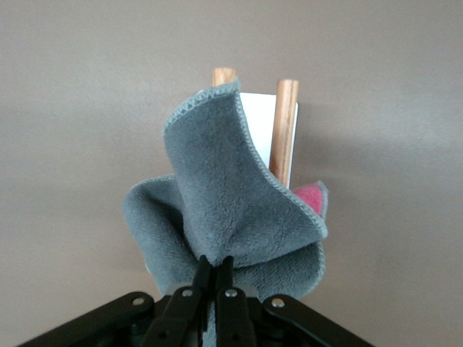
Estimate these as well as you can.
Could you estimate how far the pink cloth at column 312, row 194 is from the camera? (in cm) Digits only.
21.0

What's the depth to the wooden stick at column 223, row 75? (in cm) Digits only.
16.8

